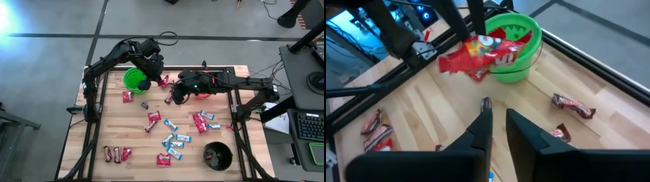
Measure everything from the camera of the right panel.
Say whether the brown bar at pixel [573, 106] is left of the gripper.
No.
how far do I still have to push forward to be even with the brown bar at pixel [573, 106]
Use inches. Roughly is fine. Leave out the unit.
10
